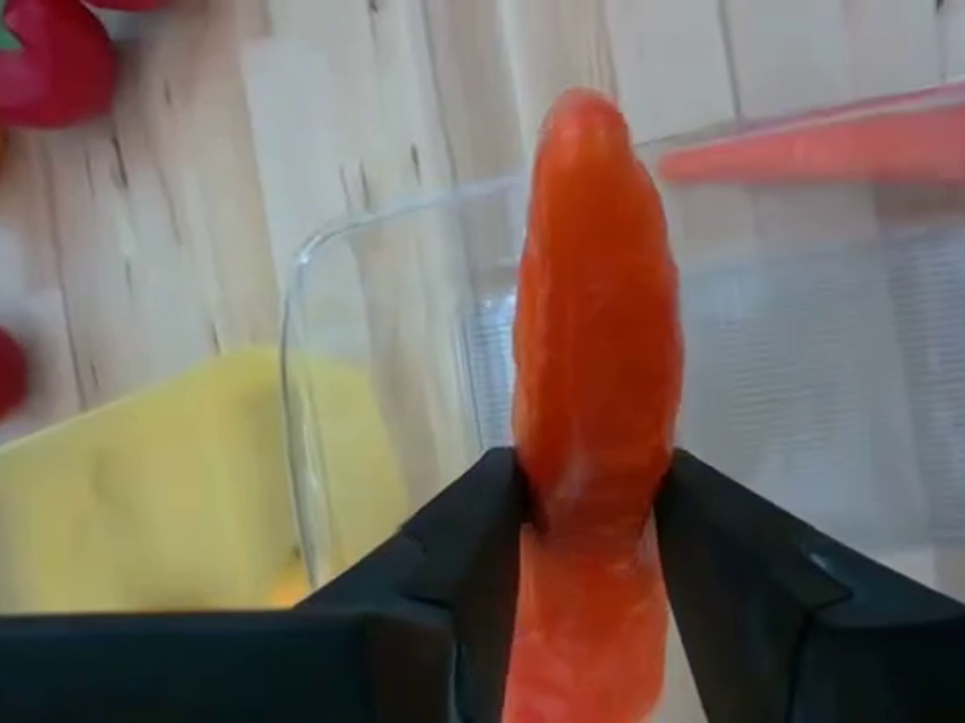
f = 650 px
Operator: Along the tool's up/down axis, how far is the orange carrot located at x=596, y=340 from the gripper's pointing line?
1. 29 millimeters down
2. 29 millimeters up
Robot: 2
